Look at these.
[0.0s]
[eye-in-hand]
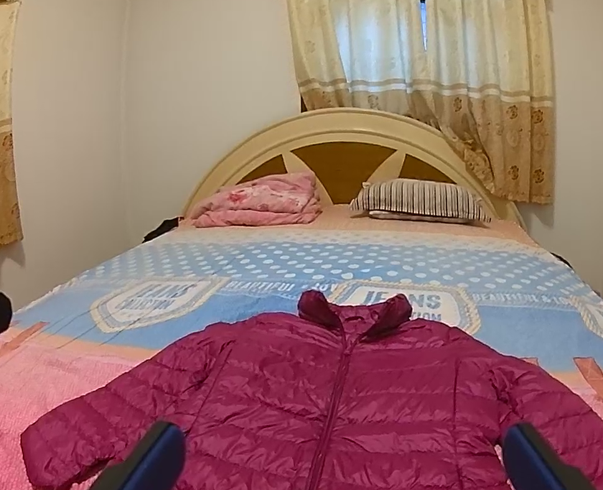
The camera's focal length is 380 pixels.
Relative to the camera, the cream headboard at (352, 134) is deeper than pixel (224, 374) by 5 feet.
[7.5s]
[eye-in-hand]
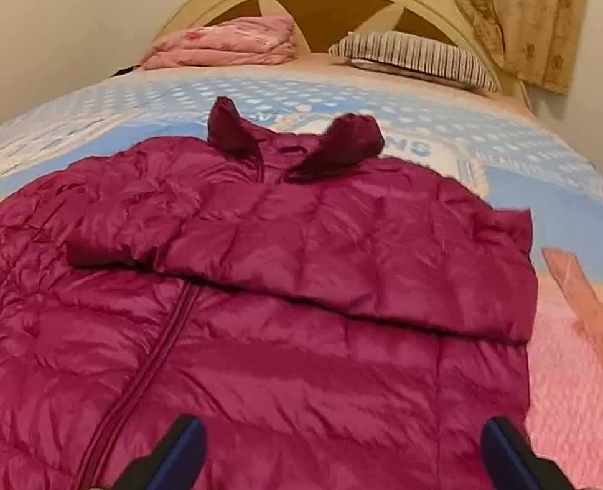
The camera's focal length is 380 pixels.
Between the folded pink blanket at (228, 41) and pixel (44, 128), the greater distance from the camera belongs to the folded pink blanket at (228, 41).
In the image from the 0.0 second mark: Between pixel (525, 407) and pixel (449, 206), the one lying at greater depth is pixel (449, 206).
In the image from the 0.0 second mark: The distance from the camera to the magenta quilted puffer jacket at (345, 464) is 1 foot.
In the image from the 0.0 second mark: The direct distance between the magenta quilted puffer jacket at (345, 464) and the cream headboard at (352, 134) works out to 6 feet.
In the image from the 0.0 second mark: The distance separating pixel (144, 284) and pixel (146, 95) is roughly 6 feet.
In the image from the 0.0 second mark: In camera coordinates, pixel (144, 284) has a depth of 3 feet.
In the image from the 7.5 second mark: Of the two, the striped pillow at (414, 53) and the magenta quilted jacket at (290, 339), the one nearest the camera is the magenta quilted jacket.
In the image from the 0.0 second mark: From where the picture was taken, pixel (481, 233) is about 5 feet away.
